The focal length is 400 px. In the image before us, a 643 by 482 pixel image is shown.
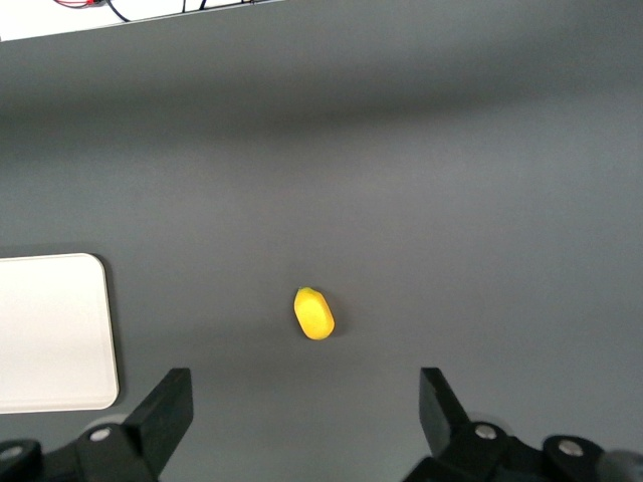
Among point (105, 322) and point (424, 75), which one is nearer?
point (424, 75)

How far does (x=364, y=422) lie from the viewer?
0.617 m

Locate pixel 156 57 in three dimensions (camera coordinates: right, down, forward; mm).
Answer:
(-256, -270, 600)

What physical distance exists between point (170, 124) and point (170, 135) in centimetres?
1.6

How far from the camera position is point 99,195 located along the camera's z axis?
61.7 centimetres

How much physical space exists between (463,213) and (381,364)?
0.258 m

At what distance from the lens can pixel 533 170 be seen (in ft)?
1.895

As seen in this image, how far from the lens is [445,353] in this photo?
0.602m

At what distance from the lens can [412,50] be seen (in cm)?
57.4

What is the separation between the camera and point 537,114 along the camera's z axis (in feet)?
1.882

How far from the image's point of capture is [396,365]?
60.8 cm

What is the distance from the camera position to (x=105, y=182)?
2.016 ft

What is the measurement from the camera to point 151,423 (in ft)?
0.371

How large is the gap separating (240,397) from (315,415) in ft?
0.396

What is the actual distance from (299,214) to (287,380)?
0.257 m

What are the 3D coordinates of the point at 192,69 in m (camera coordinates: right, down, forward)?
(-0.201, -0.251, 0.596)

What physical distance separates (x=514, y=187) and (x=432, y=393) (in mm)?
527

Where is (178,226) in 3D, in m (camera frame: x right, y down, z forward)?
(-0.228, -0.018, 0.610)

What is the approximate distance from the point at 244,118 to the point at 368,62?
19.8 centimetres
